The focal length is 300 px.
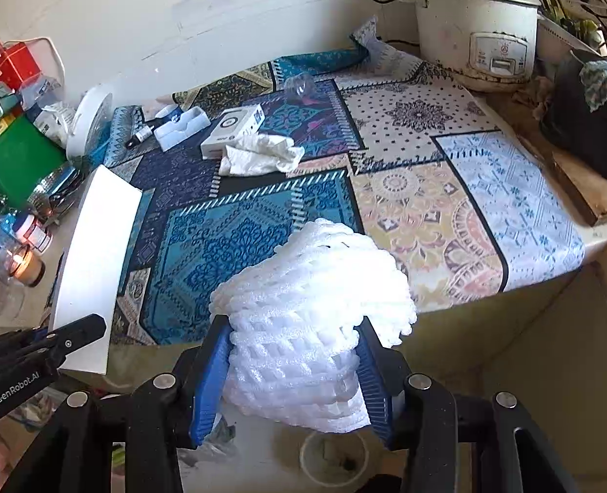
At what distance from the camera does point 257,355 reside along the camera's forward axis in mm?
111

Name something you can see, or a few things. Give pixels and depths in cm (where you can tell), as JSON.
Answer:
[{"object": "white cup", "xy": [333, 457], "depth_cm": 78.0}, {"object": "small white carton", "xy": [233, 128], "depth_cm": 44.4}, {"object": "crumpled white tissue", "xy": [262, 154], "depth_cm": 40.1}, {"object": "green box", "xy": [18, 162]}, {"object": "white foam fruit net", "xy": [311, 313]}, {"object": "white rice cooker", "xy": [477, 20]}]

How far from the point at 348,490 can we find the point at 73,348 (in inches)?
37.64

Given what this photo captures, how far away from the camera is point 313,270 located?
0.124 metres

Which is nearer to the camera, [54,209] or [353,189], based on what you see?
[353,189]

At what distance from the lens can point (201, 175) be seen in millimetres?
441

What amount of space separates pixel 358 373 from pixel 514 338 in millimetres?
662

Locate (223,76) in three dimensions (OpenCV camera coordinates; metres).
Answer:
(-0.183, -0.399, 0.606)

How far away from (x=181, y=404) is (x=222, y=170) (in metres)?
0.391

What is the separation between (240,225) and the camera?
13.94 inches

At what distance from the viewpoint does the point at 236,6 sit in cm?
47.6

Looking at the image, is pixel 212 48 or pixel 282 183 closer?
pixel 282 183

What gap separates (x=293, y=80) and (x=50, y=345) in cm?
52.9

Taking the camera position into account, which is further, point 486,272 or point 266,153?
point 266,153

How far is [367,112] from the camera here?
1.477 ft

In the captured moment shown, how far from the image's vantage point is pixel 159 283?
1.080ft

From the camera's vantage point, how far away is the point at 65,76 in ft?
1.638

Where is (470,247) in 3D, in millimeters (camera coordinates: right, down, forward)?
(168, 0, 269)
